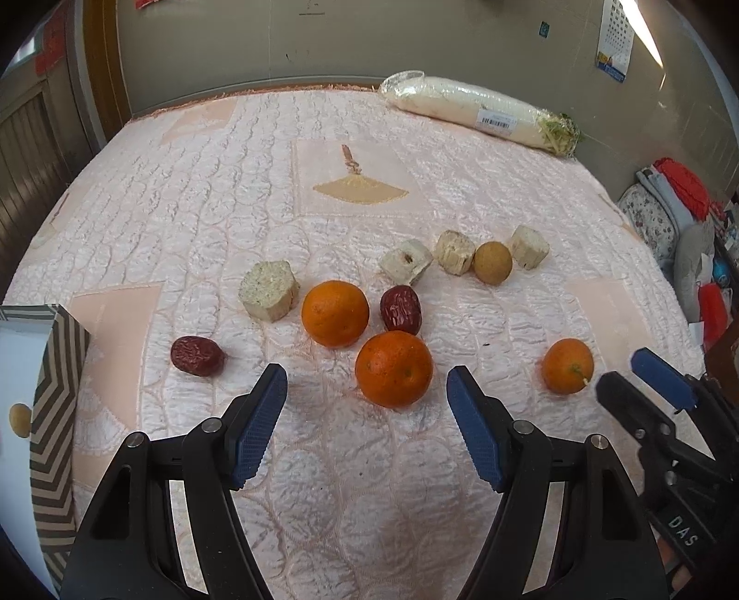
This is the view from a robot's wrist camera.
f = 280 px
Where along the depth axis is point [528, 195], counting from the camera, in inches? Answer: 9.9
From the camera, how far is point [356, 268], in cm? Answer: 17.0
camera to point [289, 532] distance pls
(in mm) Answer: 88
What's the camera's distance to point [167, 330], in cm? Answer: 13.2
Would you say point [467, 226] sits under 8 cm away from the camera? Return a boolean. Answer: false
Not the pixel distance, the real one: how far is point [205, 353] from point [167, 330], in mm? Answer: 41
